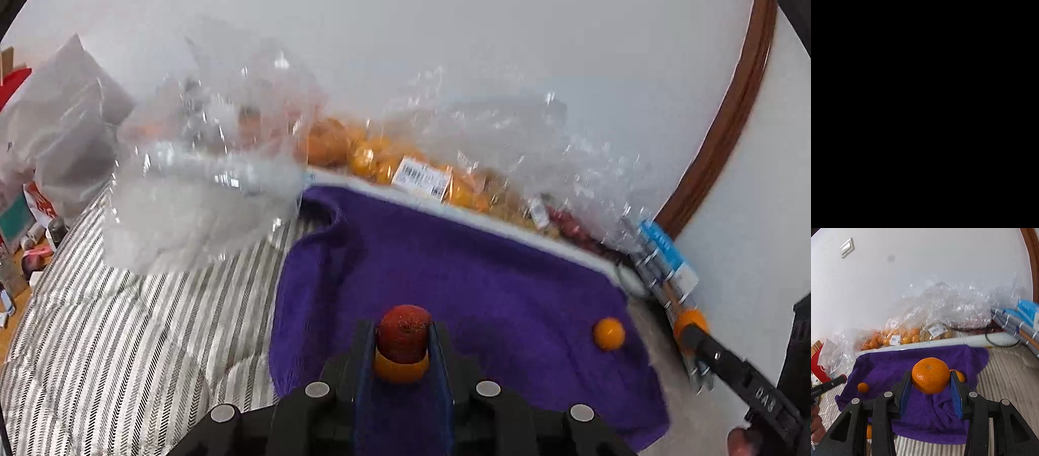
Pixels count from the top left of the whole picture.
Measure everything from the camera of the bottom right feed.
Input: What's the mandarin at pixel column 930, row 375's width? [meters] Leave out the unit.
Output: 0.039
Input: Need depth of the mandarin at pixel column 930, row 375 from the camera. [meters] Leave out the unit.
Output: 0.103
